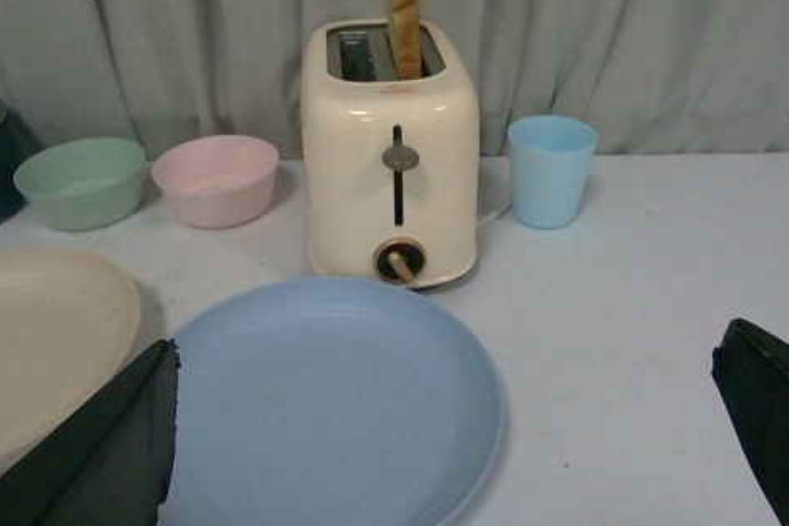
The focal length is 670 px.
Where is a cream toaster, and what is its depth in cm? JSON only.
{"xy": [390, 142], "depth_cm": 44.7}
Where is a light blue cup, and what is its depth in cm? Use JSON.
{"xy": [538, 163], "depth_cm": 56.2}
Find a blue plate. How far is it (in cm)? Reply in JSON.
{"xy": [342, 400], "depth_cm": 42.7}
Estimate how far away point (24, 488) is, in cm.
7.2
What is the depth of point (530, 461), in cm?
38.9
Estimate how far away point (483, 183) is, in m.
0.669
